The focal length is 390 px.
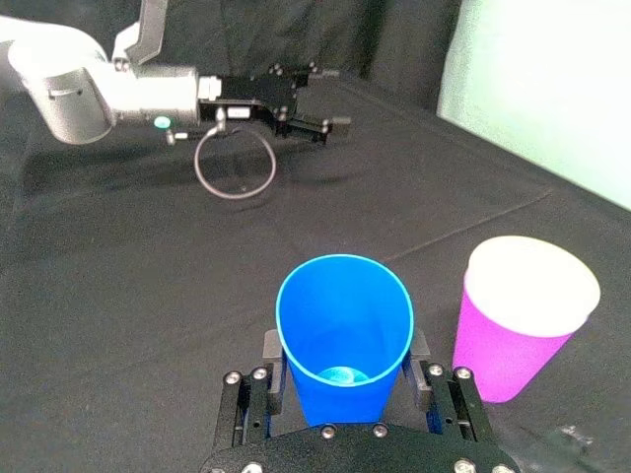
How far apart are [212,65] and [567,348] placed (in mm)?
745

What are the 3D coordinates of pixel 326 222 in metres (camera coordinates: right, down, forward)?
(0.008, -0.021, 0.404)

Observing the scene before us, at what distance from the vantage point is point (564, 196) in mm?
439

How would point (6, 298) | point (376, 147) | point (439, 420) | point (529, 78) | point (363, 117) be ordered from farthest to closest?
point (529, 78)
point (363, 117)
point (376, 147)
point (6, 298)
point (439, 420)

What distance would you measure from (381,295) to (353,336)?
0.038 metres

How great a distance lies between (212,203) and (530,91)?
680 mm

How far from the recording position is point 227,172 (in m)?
0.484

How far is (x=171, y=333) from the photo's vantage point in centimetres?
29.3

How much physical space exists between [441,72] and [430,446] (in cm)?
85.4

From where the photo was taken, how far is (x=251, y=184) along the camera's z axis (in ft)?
1.516

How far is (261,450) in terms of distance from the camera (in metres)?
0.117

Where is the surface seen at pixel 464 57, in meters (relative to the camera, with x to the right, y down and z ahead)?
(0.333, -0.425, 0.883)

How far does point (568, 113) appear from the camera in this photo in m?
0.707

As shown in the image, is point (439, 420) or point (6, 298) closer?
point (439, 420)

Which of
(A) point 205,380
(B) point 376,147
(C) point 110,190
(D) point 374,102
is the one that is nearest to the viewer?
(A) point 205,380

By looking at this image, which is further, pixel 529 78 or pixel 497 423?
pixel 529 78

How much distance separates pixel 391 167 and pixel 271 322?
0.926ft

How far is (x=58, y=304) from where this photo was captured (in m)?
0.317

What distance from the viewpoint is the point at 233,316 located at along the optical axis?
0.306m

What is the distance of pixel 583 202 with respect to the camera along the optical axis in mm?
429

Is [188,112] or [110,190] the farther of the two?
[110,190]

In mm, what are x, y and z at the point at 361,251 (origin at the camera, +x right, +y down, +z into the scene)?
(40, 9, 368)

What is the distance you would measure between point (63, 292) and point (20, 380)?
0.085 meters
